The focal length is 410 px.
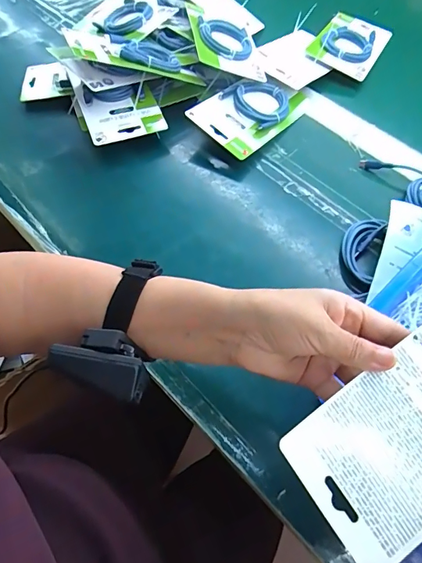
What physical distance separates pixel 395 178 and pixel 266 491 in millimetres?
402

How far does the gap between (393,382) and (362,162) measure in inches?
13.98

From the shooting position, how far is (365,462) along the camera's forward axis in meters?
0.261

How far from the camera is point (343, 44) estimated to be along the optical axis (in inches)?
25.35

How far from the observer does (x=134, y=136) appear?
54.8 centimetres

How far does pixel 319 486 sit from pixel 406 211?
31.8 centimetres

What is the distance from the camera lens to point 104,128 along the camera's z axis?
1.780 feet

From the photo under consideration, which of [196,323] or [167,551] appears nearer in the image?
[196,323]

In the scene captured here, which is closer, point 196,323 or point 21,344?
point 196,323

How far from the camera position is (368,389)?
0.272 meters

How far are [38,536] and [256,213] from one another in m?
0.384

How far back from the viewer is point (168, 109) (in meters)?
0.587

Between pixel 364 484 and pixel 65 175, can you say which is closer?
pixel 364 484

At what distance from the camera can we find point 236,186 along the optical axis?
0.531 m

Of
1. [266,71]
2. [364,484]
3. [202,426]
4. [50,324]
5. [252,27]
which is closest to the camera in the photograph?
[364,484]

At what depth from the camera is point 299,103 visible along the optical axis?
2.021 feet

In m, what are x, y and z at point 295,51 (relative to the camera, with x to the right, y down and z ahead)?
(0.130, -0.354, 0.638)

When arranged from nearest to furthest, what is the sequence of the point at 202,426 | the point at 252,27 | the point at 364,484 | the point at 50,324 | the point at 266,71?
the point at 364,484, the point at 50,324, the point at 202,426, the point at 266,71, the point at 252,27

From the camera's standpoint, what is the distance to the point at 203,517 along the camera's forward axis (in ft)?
1.745

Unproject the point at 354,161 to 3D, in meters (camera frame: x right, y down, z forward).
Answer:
(0.188, -0.157, 0.545)

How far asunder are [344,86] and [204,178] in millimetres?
289

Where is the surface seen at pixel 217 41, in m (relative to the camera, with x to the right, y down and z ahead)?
(0.009, -0.340, 0.588)

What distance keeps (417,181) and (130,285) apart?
0.391 meters
